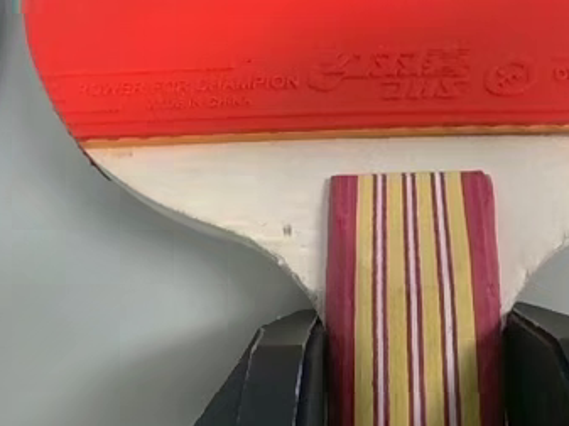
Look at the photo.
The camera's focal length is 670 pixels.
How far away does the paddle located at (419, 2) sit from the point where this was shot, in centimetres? Close to 11.1 centimetres.
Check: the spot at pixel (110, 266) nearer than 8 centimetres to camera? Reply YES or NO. NO
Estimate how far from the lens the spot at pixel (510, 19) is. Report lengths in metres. Its depth is about 0.108 metres.
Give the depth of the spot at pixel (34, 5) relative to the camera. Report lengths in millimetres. Roughly 122 millimetres from the viewpoint.
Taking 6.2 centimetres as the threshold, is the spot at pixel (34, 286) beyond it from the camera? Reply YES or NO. YES
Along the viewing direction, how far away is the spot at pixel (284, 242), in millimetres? I'd estimate 98 millimetres.
